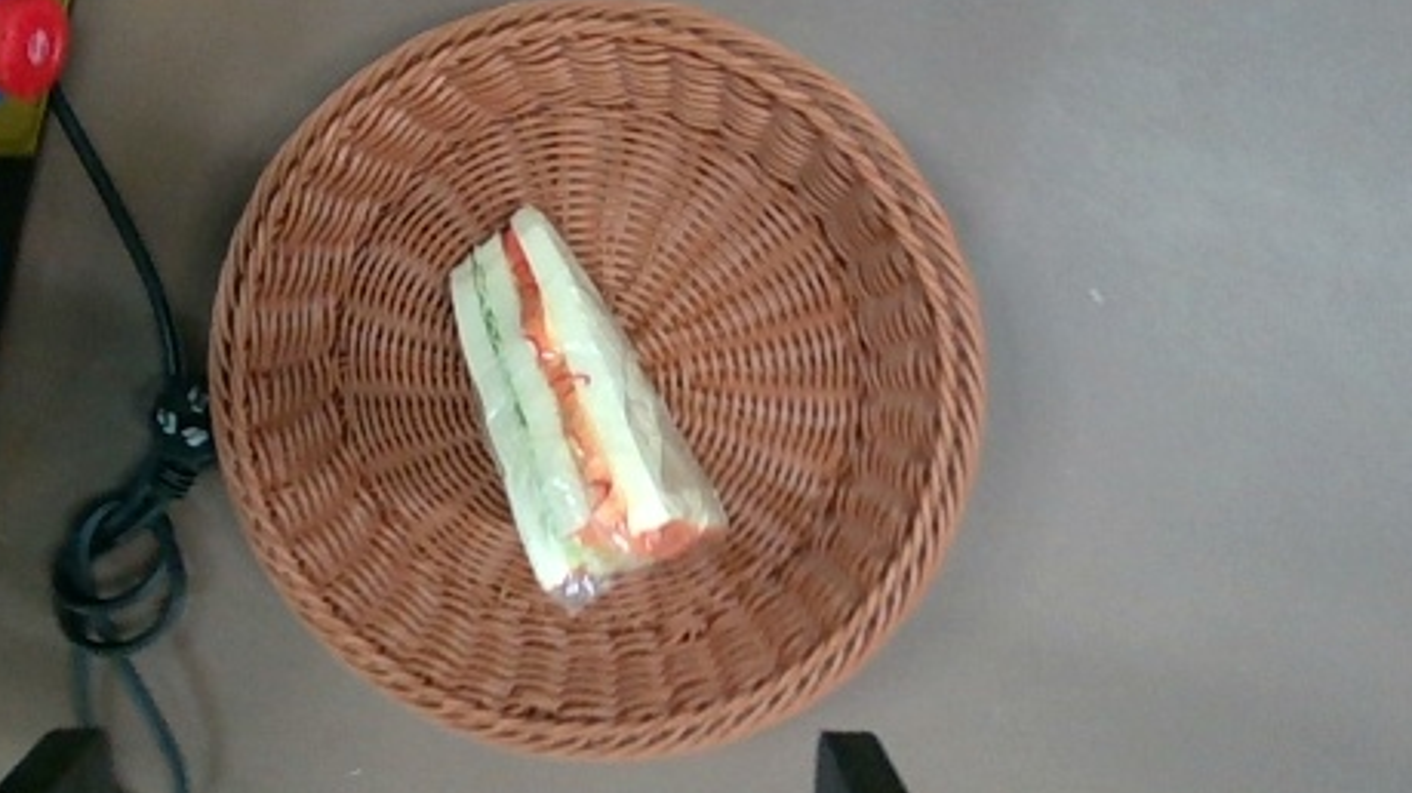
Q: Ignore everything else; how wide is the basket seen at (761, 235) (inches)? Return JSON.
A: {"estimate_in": 11.4}
